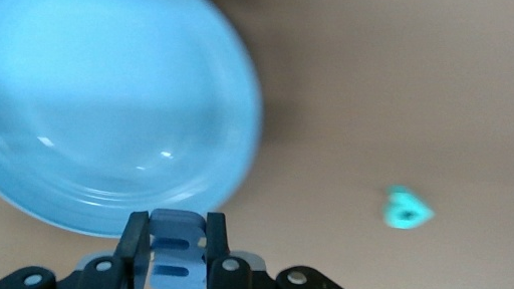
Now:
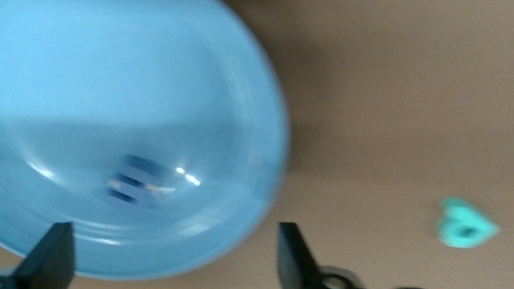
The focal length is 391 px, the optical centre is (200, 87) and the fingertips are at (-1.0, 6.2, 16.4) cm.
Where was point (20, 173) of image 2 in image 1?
[32, 142]
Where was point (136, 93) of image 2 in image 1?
[135, 79]
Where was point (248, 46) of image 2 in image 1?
[233, 44]
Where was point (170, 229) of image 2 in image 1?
[158, 197]
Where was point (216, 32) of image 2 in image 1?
[206, 30]
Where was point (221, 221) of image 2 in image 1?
[202, 191]
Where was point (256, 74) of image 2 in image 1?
[237, 68]
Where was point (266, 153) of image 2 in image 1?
[242, 136]
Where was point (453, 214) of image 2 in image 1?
[396, 199]
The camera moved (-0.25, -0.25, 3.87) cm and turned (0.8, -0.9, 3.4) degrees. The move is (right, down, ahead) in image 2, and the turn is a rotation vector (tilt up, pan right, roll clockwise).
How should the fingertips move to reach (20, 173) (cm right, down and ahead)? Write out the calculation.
In image 1: (32, 142)
Lens distortion: small
Corrected for the turn = (32, 142) rotated by (-0.8, 0.9, -3.4) degrees = (43, 157)
Parallax in x = 43 − 20 = 23 px
Pixels from centre = 43 − 200 = -157 px
Depth = (focal length × move right − pixels from centre × move ahead) ÷ parallax = (391 × (-0.25) − (-157) × 3.87) ÷ 23 = (-97.75 − (-607.59)) ÷ 23 = 509.84 ÷ 23 = 22.2 cm
Right of the camera = (x − centre x) × depth ÷ focal length = (20 − 200) × 22.2 ÷ 391 = -10.2 cm
Down from the camera = (y − centre y) × depth ÷ focal length = (173 − 87) × 22.2 ÷ 391 = 4.9 cm
Offset = (right, down, depth) − fingertips = (-10.2, 4.9, 22.2) − (-1.0, 6.2, 16.4) = (-9.2, -1.3, 5.8) cm
Between the fingers? no
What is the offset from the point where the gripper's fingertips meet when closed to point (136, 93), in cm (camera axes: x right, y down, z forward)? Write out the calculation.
In image 1: (135, 79)
Lens distortion: small
Corrected for the turn = (135, 79) rotated by (-0.8, 0.9, -3.4) degrees = (141, 88)
Parallax in x = 141 − 136 = 5 px, too small to triangulate
Estimated depth ≈ 20.4 cm
Right of the camera = (x − centre x) × depth ÷ focal length = (136 − 200) × 20.4 ÷ 391 = -3.3 cm
Down from the camera = (y − centre y) × depth ÷ focal length = (93 − 87) × 20.4 ÷ 391 = 0.3 cm
Offset = (right, down, depth) − fingertips = (-3.3, 0.3, 20.4) − (-1.0, 6.2, 16.4) = (-2.3, -5.9, 4.0) cm
Between the fingers? no
